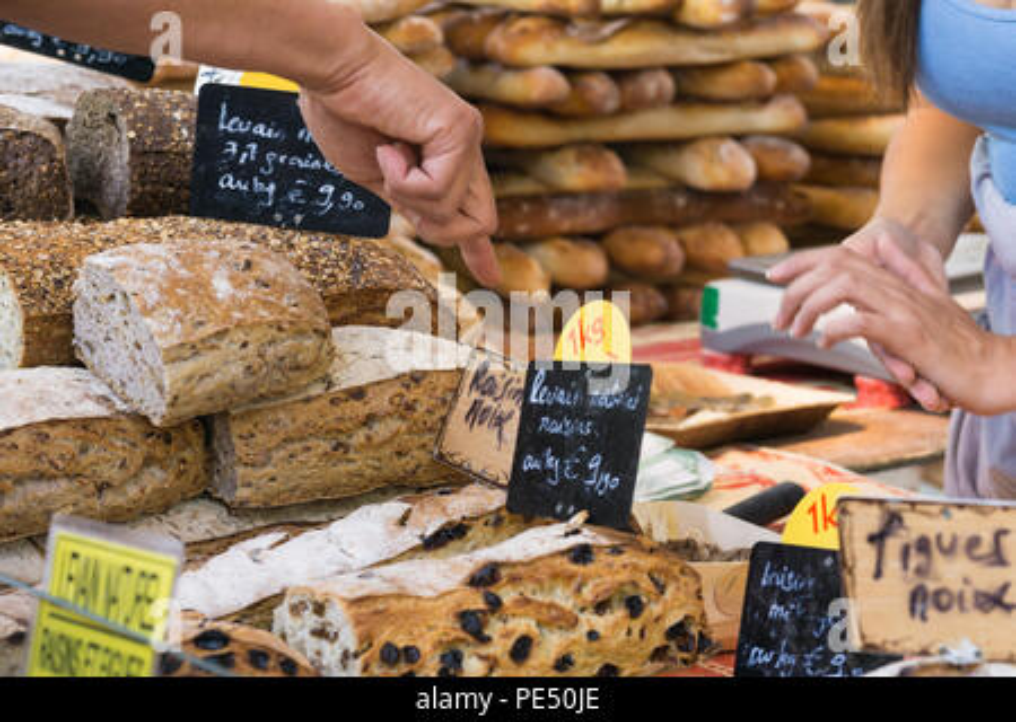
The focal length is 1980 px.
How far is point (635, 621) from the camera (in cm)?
107.5
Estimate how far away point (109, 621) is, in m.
0.914
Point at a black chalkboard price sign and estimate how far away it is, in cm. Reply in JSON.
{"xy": [272, 168], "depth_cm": 135.4}
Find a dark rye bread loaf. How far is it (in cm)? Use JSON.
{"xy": [132, 152], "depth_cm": 138.6}
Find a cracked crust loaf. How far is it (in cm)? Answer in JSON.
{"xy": [504, 610], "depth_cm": 104.3}
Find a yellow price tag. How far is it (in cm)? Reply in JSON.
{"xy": [107, 599], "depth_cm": 92.1}
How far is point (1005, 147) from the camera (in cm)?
128.6
